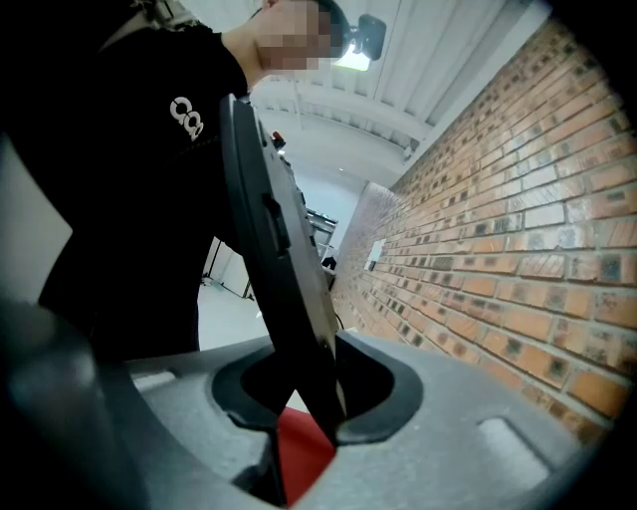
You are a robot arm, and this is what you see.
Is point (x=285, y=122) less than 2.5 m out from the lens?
yep
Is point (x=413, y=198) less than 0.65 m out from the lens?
nope
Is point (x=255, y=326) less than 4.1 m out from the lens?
yep
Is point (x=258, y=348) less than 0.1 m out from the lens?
yep
